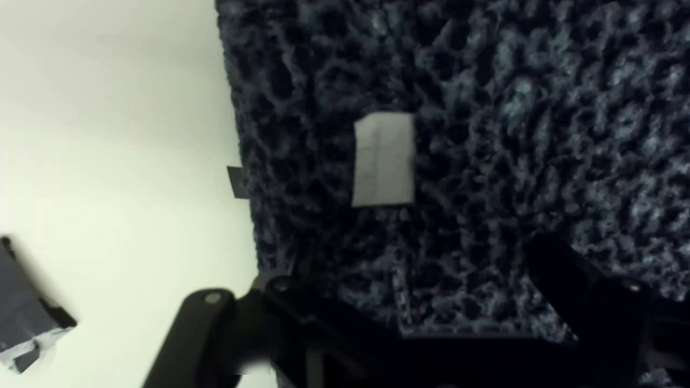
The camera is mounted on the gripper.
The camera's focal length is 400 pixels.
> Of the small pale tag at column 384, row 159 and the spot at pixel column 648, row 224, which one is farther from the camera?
The farther one is the spot at pixel column 648, row 224.
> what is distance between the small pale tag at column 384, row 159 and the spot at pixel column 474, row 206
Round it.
That's roughly 4 centimetres.
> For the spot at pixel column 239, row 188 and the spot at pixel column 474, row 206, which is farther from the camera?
That would be the spot at pixel column 239, row 188.
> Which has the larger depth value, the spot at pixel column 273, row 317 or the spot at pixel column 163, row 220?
The spot at pixel column 163, row 220 lies farther out.
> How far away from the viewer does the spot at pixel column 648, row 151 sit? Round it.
It's 15 centimetres away.
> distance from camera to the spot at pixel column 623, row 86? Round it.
The camera is 14 centimetres from the spot at pixel column 623, row 86.
